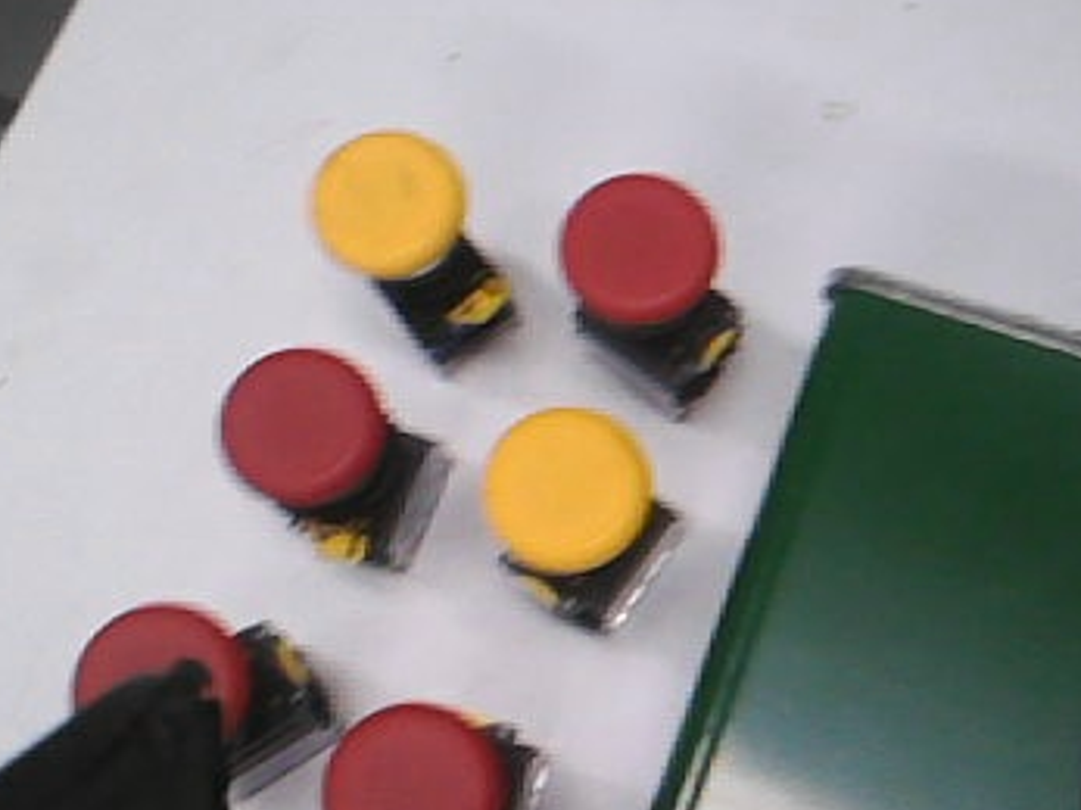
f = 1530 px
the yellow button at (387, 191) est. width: 0.035 meters
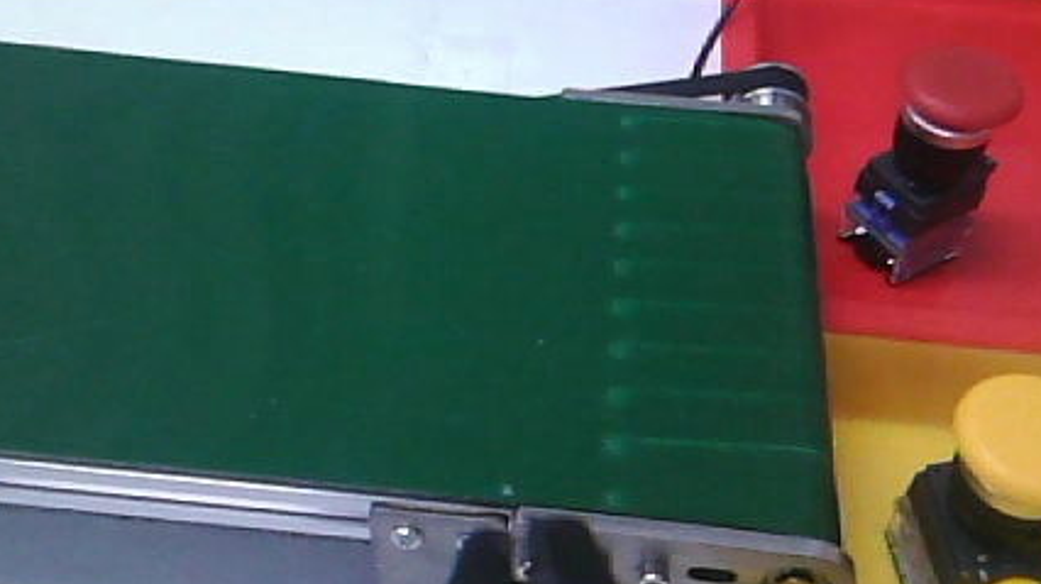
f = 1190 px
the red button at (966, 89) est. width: 0.035 meters
